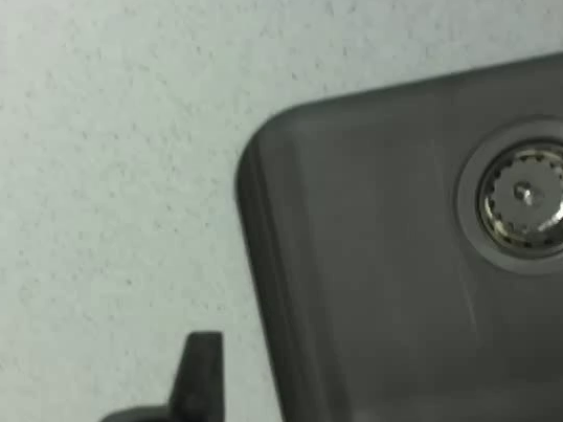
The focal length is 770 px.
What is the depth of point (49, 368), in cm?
42.5
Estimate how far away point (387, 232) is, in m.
0.558
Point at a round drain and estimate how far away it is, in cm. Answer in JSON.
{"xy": [542, 174], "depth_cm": 55.2}
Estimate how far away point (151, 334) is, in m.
0.417
